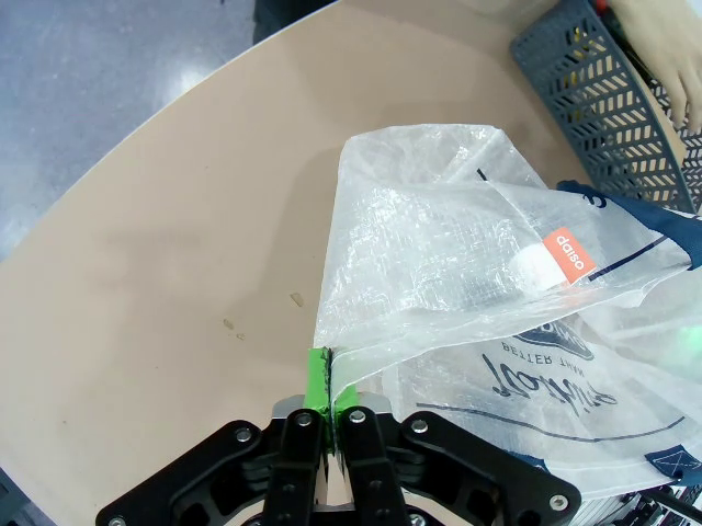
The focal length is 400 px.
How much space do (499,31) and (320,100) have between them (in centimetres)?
20.9

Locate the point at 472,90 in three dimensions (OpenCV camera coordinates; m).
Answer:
(0.114, -0.168, 0.338)

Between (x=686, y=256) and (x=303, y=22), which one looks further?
(x=303, y=22)

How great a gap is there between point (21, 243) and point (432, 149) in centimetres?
35.0

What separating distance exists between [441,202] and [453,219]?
1.2cm

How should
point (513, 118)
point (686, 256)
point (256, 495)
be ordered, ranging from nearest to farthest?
point (256, 495) < point (686, 256) < point (513, 118)

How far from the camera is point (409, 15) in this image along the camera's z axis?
12.53 inches

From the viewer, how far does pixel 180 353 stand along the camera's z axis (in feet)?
0.98

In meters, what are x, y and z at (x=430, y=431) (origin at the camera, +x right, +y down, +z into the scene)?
(0.021, 0.043, 0.098)

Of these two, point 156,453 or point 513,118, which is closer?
point 156,453

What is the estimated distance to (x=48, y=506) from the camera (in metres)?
0.27

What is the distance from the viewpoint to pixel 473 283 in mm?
202

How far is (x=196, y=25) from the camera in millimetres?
1035

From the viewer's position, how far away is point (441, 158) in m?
0.27

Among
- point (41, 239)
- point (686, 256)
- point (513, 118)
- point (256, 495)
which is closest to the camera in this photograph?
point (256, 495)

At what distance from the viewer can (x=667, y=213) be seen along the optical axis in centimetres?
22.8

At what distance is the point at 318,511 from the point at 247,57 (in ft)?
1.07

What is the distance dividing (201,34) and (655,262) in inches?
51.08

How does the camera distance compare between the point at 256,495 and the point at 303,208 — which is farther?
the point at 303,208

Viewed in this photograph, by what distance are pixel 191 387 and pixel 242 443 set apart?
0.24 metres

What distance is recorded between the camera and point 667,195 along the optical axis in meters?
0.28

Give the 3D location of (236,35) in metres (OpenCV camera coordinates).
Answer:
(-0.360, -0.731, 1.065)

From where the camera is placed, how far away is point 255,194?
0.30 metres
